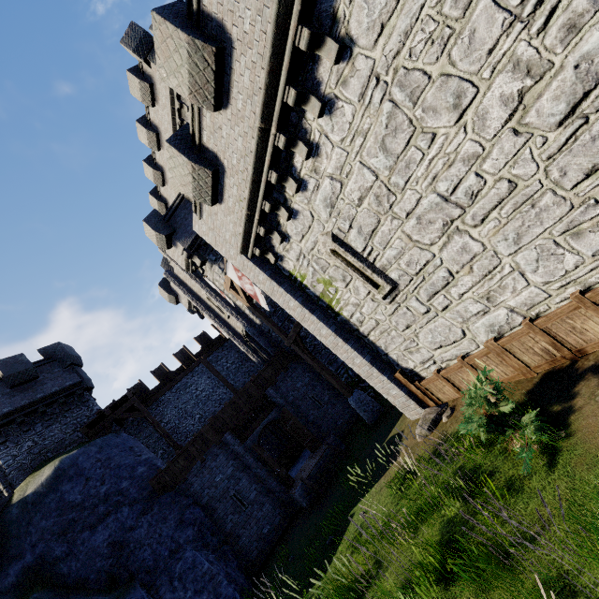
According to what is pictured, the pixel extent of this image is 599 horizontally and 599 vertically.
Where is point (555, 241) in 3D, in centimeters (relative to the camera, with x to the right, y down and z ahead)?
(447, -102, 523)

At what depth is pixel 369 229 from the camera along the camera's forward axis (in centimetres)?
748

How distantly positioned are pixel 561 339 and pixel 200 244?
17595mm

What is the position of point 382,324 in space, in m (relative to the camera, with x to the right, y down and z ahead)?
(2.51, 0.75, 9.09)

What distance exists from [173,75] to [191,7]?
1379 millimetres

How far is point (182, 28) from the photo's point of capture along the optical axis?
643 cm

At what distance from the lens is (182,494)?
13047 millimetres

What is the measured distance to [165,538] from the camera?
11.5 meters

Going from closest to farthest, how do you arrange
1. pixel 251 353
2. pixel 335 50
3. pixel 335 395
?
1. pixel 335 50
2. pixel 335 395
3. pixel 251 353

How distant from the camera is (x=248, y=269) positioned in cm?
1114

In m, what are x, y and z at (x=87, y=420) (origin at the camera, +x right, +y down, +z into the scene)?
(-12.70, 7.26, 17.94)

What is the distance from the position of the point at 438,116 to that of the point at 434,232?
86.6 inches

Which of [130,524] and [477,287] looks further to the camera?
[130,524]

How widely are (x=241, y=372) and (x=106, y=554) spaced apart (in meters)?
13.5

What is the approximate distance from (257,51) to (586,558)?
31.1 feet

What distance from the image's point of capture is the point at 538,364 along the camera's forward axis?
6.49 m

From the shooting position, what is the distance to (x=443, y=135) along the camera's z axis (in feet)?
17.7

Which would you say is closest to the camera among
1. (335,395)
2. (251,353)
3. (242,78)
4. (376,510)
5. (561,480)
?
(561,480)

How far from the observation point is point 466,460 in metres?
5.98

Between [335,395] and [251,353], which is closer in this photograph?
[335,395]

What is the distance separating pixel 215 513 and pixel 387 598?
10.1 meters

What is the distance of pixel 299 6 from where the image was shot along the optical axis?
208 inches

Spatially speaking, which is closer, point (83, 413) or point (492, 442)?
point (492, 442)
